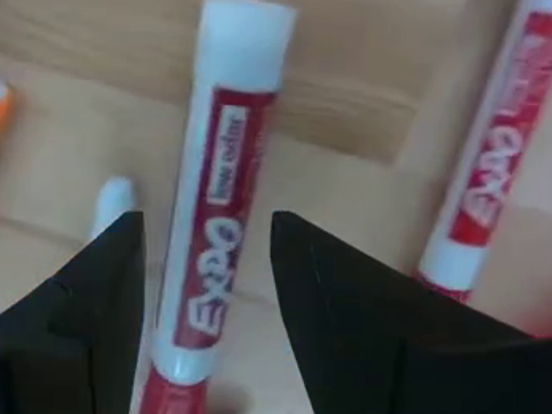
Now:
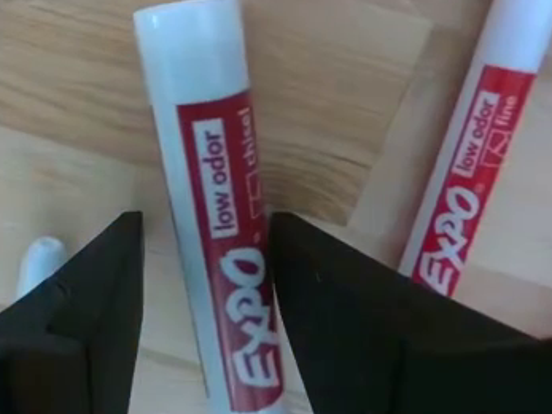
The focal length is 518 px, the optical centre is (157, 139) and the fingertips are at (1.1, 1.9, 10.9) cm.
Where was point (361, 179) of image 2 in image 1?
[408, 120]
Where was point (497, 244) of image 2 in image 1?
[540, 182]
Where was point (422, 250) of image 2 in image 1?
[466, 187]
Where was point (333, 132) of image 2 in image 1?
[381, 79]
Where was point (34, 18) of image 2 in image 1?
out of view
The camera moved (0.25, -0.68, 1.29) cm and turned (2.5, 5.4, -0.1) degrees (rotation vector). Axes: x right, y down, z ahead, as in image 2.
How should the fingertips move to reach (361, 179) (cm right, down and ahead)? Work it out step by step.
Same point in image 1: (408, 120)
Lens distortion: small
Corrected for the turn = (408, 120) rotated by (-2.5, -5.4, 0.1) degrees = (350, 143)
Shift in y = 143 − 179 = -36 px
Pixels from centre = 143 − 139 = 4 px
Depth = (focal length × move down − pixels from centre × move ahead) ÷ shift = (518 × (-0.68) − 4 × 1.29) ÷ (-36) = (-352.24 − 5.16) ÷ (-36) = -357.4 ÷ (-36) = 9.9 cm
Right of the camera = (x − centre x) × depth ÷ focal length = (361 − 157) × 9.9 ÷ 518 = 3.9 cm
Down from the camera = (y − centre y) × depth ÷ focal length = (179 − 139) × 9.9 ÷ 518 = 0.8 cm
Offset = (right, down, depth) − fingertips = (3.9, 0.8, 9.9) − (1.1, 1.9, 10.9) = (2.8, -1.1, -1.0) cm
Between the fingers? maybe
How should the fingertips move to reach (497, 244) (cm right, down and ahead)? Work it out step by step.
Same point in image 1: (540, 182)
Lens distortion: small
Corrected for the turn = (540, 182) rotated by (-2.5, -5.4, 0.1) degrees = (471, 202)
Shift in y = 202 − 244 = -42 px
Pixels from centre = 202 − 139 = 63 px
Depth = (focal length × move down − pixels from centre × move ahead) ÷ shift = (518 × (-0.68) − 63 × 1.29) ÷ (-42) = (-352.24 − 81.27) ÷ (-42) = -433.51 ÷ (-42) = 10.3 cm
Right of the camera = (x − centre x) × depth ÷ focal length = (497 − 157) × 10.3 ÷ 518 = 6.8 cm
Down from the camera = (y − centre y) × depth ÷ focal length = (244 − 139) × 10.3 ÷ 518 = 2.1 cm
Offset = (right, down, depth) − fingertips = (6.8, 2.1, 10.3) − (1.1, 1.9, 10.9) = (5.7, 0.2, -0.6) cm
Between the fingers? no
